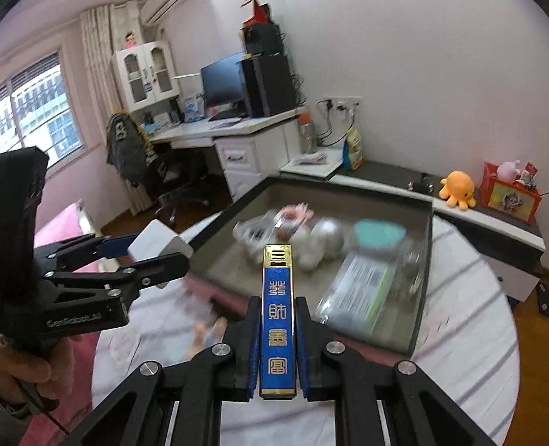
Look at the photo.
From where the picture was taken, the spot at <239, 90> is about 4.7 ft away.
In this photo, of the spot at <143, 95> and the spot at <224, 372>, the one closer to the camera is the spot at <224, 372>.
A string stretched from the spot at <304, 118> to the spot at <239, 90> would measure 1.7 ft.
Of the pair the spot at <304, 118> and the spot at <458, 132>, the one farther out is the spot at <304, 118>.
